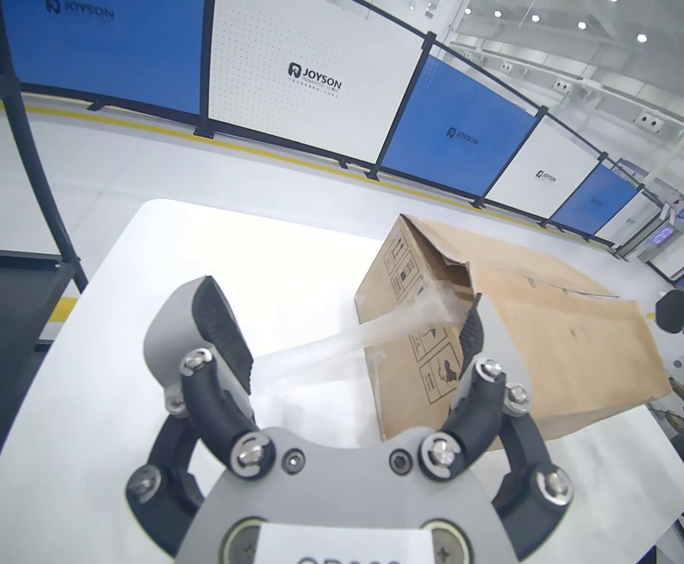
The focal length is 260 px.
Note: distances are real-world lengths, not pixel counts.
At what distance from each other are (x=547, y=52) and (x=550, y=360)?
6.150m

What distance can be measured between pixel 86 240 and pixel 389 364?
1.346 m

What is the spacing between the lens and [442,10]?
3622 millimetres

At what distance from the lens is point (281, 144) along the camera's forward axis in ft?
7.028

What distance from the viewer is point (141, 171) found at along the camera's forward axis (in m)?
1.403

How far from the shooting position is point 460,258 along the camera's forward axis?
222 mm

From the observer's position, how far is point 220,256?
0.382m

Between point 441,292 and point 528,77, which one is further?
point 528,77

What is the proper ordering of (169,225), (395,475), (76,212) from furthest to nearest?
1. (76,212)
2. (169,225)
3. (395,475)

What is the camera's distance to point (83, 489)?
0.173 metres

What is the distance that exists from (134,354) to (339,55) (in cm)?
228.1

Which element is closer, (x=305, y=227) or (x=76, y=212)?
(x=305, y=227)

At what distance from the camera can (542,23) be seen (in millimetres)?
3557

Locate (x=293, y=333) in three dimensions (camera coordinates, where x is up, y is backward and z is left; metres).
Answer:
(-0.067, -0.337, 0.071)

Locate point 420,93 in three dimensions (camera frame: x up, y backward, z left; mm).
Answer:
(1542, -2024, -592)

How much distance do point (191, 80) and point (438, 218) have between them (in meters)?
2.245

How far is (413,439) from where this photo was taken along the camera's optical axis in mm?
65

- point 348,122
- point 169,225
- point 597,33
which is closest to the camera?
point 169,225

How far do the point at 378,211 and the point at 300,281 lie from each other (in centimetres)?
179.5

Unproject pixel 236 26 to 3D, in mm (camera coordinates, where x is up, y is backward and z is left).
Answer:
(1677, -1555, 736)

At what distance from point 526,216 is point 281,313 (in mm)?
3953

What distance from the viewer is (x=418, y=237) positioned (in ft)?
0.913

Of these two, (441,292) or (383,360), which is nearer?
(441,292)
